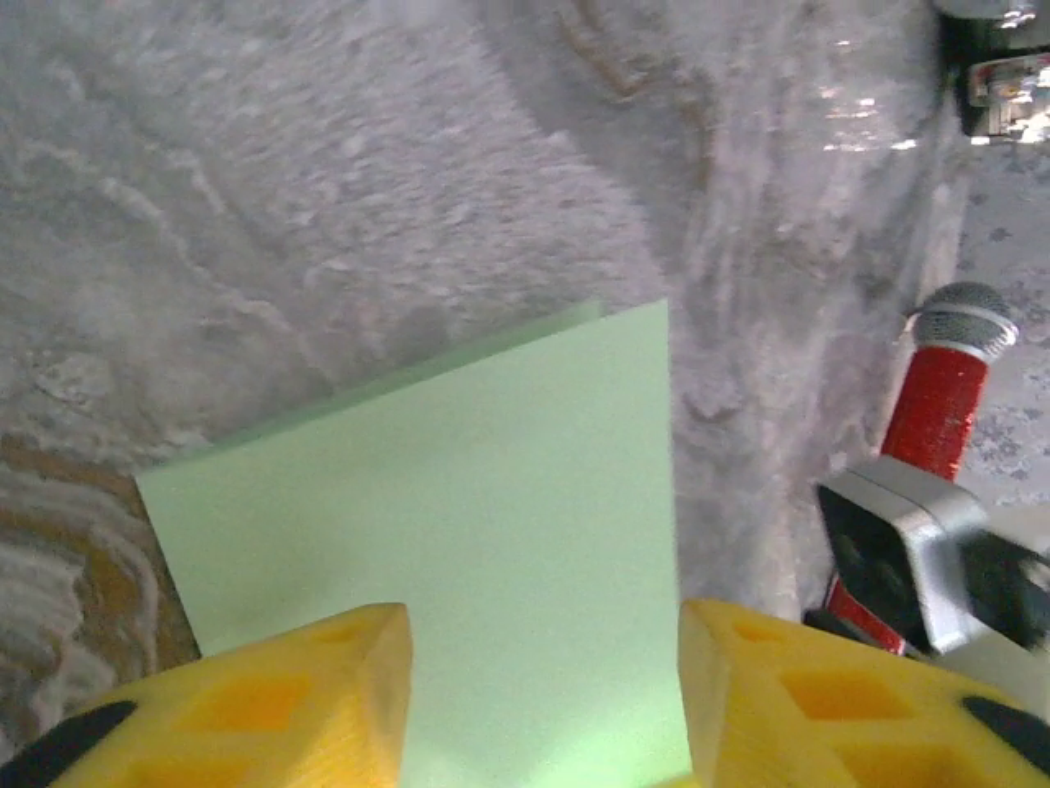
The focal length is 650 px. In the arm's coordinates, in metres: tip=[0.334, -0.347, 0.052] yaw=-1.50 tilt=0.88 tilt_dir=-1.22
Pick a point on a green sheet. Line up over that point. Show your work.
Green sheet: pixel (489, 496)
Going straight down, the gripper lands at: (396, 562)
Error right in the picture ~ 0.022 m
Error up in the picture ~ 0.007 m
Picture right, in the arm's axes = (cos(yaw), sin(yaw)) = (cos(-1.50), sin(-1.50)) = (0.071, -0.997)
Picture up, in the arm's axes = (-sin(yaw), cos(yaw)) = (0.997, 0.071)
Move = error right * picture right + error up * picture up = 0.022 * (0.071, -0.997) + 0.007 * (0.997, 0.071) = (0.009, -0.021) m
New position = tip + move = (0.334, -0.347) + (0.009, -0.021) = (0.343, -0.368) m
Distance to move = sqrt(0.009**2 + (-0.021)**2) = 0.023 m
Lined up before moving (within 0.02 m)? 0.023 >= 0.02, so no
